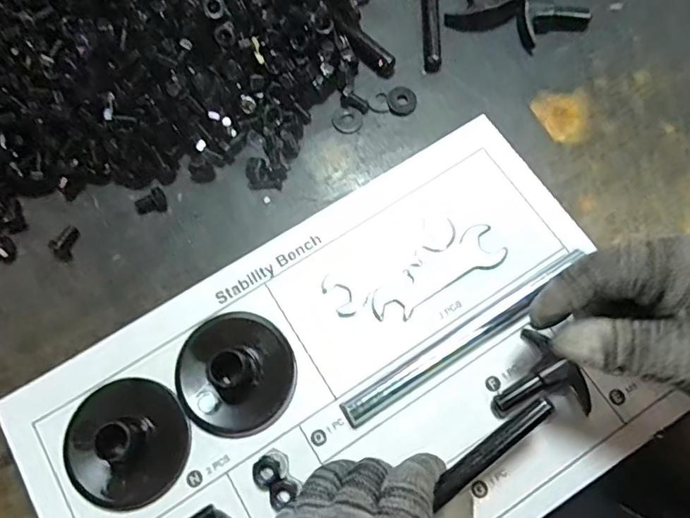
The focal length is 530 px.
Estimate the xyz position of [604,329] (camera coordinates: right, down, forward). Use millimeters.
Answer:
(121, 33, 249)

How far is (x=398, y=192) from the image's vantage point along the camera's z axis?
1.197 feet

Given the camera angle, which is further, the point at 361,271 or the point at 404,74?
the point at 404,74

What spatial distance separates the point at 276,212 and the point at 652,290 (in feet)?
0.75

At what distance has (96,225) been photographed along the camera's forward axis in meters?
0.36

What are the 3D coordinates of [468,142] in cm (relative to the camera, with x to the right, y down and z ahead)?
(8.7, -8.2, 37.4)

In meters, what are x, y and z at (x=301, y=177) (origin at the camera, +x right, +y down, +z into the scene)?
(-0.030, -0.057, 0.371)

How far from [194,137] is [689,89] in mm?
353

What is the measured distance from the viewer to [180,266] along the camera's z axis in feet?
1.17

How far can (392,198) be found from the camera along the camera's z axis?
0.36 m

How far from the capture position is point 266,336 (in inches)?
13.19

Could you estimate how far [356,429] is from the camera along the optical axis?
0.32 metres

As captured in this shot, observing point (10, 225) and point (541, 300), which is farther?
point (10, 225)

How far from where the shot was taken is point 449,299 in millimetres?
340

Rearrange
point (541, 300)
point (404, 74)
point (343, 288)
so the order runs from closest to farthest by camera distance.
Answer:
point (541, 300), point (343, 288), point (404, 74)

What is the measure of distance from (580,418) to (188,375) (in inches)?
9.30

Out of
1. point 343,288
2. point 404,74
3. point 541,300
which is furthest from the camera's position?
point 404,74

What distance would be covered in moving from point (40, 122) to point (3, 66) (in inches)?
1.55

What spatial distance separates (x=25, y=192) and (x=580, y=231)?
375 mm

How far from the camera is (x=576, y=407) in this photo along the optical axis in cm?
31.7

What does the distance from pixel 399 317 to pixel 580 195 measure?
15.1cm

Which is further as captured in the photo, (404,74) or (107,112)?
(404,74)

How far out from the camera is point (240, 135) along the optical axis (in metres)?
0.37
